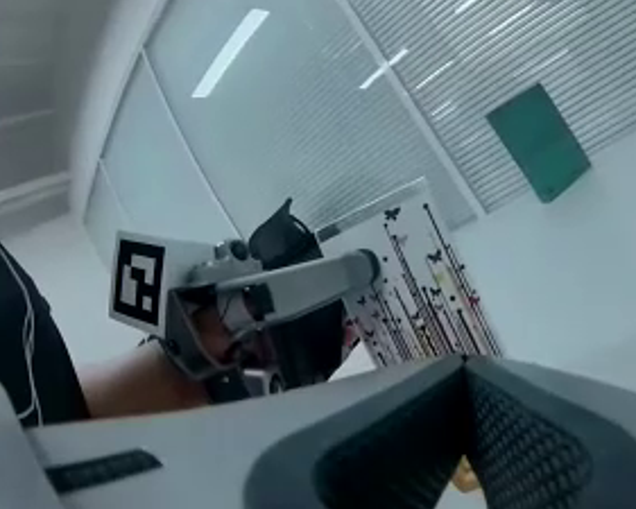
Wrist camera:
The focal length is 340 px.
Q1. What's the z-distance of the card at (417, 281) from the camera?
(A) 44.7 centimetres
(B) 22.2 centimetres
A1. B

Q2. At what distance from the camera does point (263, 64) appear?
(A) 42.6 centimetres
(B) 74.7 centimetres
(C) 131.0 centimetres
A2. C

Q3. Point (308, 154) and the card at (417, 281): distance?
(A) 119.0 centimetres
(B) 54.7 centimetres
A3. A

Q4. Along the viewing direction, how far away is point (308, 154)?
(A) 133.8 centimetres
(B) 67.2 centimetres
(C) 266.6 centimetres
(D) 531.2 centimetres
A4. A

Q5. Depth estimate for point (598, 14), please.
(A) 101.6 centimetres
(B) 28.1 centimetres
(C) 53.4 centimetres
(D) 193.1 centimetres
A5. C

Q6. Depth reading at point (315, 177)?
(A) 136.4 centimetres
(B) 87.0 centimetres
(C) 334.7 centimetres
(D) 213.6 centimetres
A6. A

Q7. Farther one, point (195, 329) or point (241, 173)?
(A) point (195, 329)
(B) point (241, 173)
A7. B

